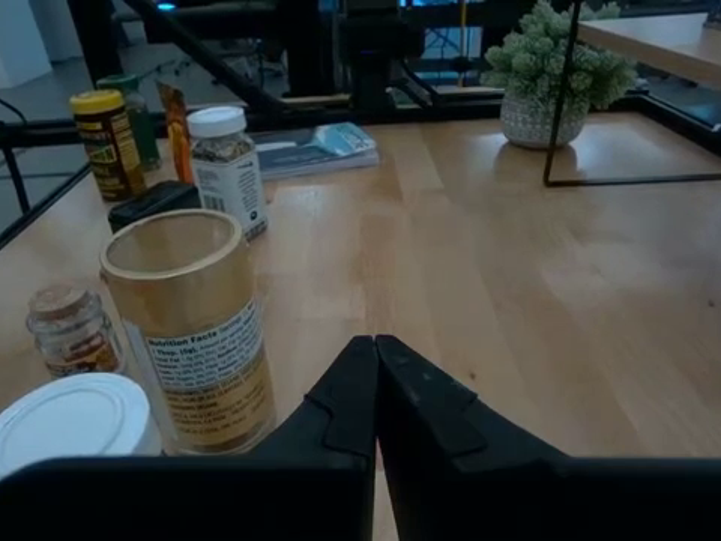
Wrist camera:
Operator: What's the remaining forward stroke to the tan jar at 187,323? Report lengths in centimeters.
Robot: Something like 7.5cm.
Operator: For the tan jar at 187,323, what's the left/right correction for the gripper? Report lengths in centimeters.
Robot: Maybe 6.6cm left.
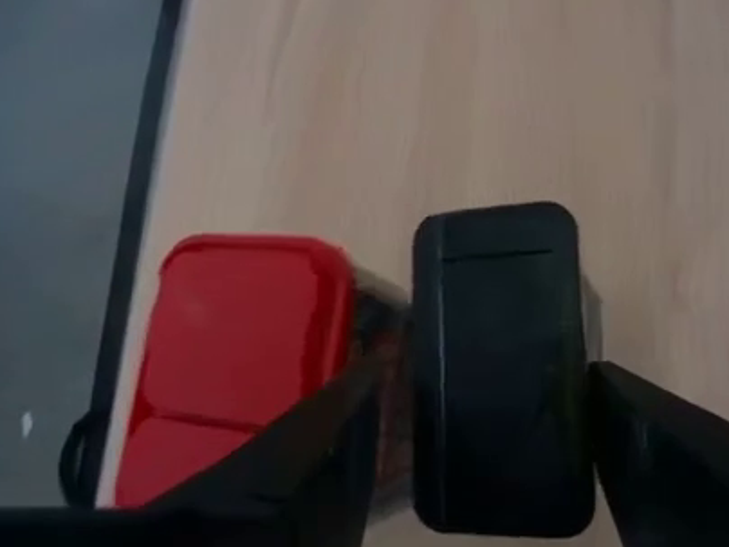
Operator: For the red-lidded tin at 231,354, what's the left/right correction for the gripper? Report lengths in centimeters.
Robot: Maybe 4.9cm left.
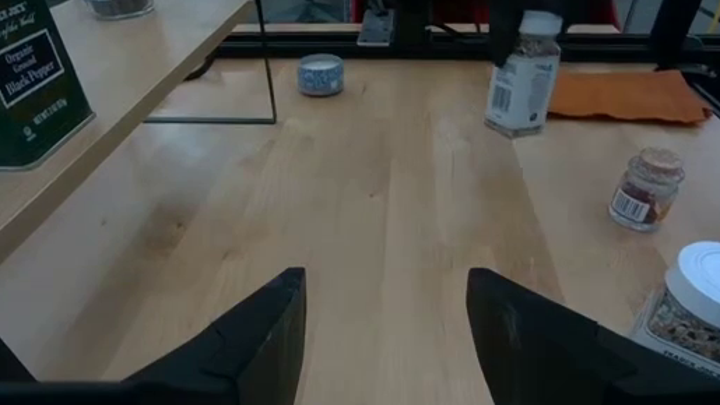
Operator: For the small cork-topped jar, what's the left/right correction for the gripper? Report lengths in centimeters.
Robot: Maybe 22.8cm right.
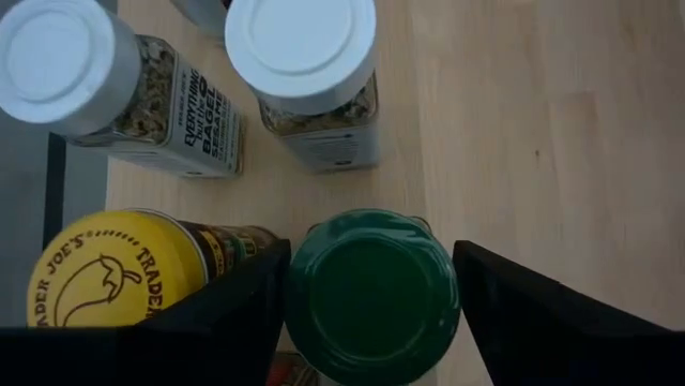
Operator: For the yellow-lidded tin at 112,281, what's the left/right correction for the gripper? Report lengths in centimeters.
Robot: Maybe 7.0cm left.
